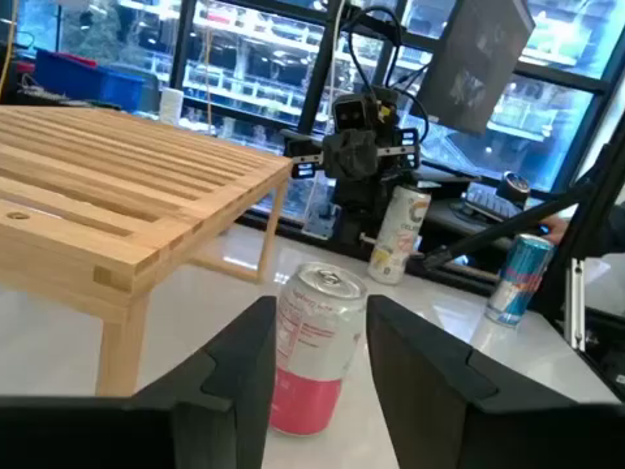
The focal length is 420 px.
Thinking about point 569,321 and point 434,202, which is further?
point 434,202

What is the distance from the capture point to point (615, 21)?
3163mm

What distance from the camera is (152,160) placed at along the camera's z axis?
11.95 inches

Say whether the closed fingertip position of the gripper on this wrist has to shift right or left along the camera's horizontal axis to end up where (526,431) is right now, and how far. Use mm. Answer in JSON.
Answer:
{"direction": "right", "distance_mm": 21}

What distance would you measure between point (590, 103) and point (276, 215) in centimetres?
366.6

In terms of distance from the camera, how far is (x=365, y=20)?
3.999 ft

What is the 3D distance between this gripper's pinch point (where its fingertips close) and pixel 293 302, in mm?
163

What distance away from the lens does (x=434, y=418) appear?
0.068 metres

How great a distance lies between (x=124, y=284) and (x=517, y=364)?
53.1 centimetres

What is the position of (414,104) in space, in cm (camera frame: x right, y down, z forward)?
(23.2, -29.6, 98.5)

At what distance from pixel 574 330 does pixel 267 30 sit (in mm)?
3218

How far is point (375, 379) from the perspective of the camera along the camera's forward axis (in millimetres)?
98

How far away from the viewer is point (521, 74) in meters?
3.325

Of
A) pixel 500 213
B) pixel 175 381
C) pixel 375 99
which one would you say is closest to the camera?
pixel 175 381

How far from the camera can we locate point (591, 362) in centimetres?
61.2

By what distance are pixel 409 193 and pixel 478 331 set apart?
218 millimetres

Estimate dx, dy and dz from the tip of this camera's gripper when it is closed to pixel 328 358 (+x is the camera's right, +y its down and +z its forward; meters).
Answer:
(0.009, 0.062, 0.170)

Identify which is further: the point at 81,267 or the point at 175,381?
the point at 81,267

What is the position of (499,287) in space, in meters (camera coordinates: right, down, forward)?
(0.282, 0.080, 0.658)

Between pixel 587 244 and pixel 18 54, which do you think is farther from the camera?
pixel 18 54

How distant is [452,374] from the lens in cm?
6.6

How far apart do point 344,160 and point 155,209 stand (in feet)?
1.340

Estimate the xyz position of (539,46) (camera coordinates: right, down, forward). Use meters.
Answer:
(1.686, -1.402, 3.259)

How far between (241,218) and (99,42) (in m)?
3.209

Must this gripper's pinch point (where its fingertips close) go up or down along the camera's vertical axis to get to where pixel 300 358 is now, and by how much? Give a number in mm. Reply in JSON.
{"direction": "down", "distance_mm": 62}

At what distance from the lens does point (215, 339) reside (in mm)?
78

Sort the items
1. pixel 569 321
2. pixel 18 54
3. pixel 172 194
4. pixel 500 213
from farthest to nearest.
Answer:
pixel 18 54, pixel 500 213, pixel 569 321, pixel 172 194
